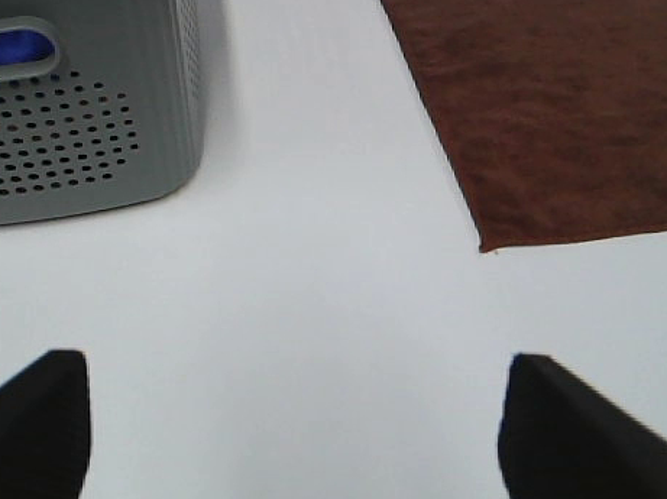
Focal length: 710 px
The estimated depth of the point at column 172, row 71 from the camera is forty centimetres.
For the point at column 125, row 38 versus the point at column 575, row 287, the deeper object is the point at column 575, row 287.
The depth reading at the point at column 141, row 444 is thirty-seven centimetres.
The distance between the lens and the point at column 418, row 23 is sixty-one centimetres.
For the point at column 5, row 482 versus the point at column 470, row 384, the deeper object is the point at column 470, row 384.
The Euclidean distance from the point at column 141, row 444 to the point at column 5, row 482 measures thirty centimetres.
